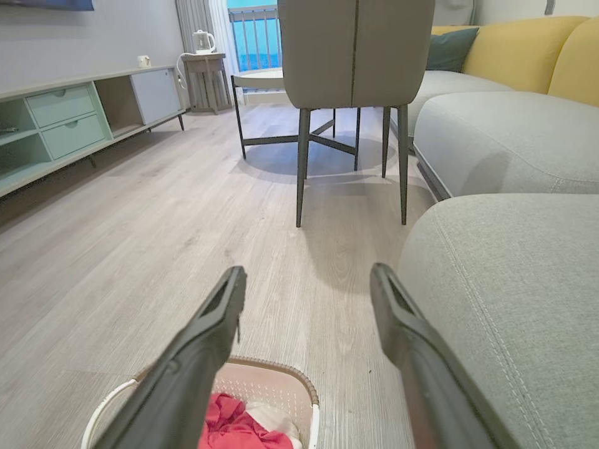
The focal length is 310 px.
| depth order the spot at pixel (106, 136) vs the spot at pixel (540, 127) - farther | The spot at pixel (106, 136). |
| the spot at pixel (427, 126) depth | 5ft. |
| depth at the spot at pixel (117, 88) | 7ft. |
